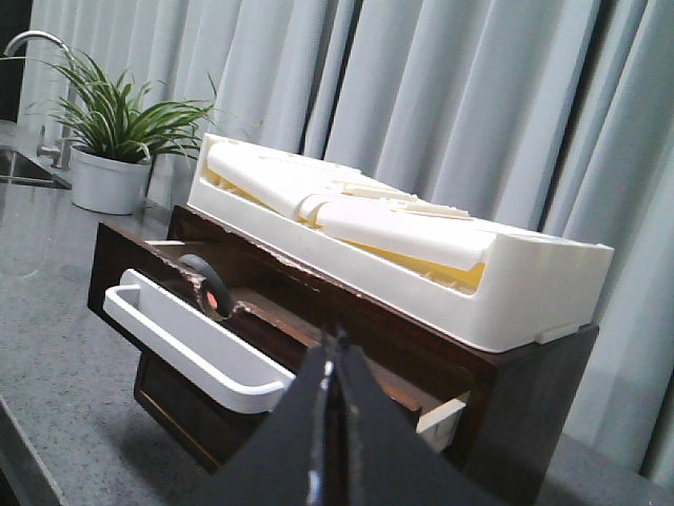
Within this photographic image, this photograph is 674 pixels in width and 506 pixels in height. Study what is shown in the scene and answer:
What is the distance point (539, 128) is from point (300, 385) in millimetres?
796

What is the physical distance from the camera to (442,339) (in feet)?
1.066

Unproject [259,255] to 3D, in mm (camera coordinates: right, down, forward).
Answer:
(-68, 11, 428)

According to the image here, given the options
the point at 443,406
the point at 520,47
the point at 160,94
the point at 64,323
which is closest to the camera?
the point at 443,406

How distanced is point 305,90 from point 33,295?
2.403 ft

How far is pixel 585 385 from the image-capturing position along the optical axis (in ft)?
2.392

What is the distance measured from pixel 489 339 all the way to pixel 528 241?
2.54 inches

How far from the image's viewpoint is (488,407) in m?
0.310

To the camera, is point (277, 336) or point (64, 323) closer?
point (277, 336)

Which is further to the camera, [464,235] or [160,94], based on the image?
[160,94]

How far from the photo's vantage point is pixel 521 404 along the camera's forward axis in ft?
1.201

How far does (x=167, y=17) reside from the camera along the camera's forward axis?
1580 millimetres

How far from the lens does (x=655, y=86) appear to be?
70.1 cm

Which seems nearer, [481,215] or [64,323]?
[64,323]

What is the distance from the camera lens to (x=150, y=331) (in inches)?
12.85

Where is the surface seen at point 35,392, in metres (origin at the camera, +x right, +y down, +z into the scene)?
(-0.303, 0.149, 0.516)

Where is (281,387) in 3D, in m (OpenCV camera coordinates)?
(-0.035, 0.084, 0.300)

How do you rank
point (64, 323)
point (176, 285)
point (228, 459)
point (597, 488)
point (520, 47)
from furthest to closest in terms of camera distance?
1. point (520, 47)
2. point (64, 323)
3. point (597, 488)
4. point (228, 459)
5. point (176, 285)

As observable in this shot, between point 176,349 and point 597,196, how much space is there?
63.8 centimetres

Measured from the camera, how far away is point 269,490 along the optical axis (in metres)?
0.067

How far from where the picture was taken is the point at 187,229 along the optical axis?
19.52 inches

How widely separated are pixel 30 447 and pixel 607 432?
68.9 cm

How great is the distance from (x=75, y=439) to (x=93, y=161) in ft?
3.042
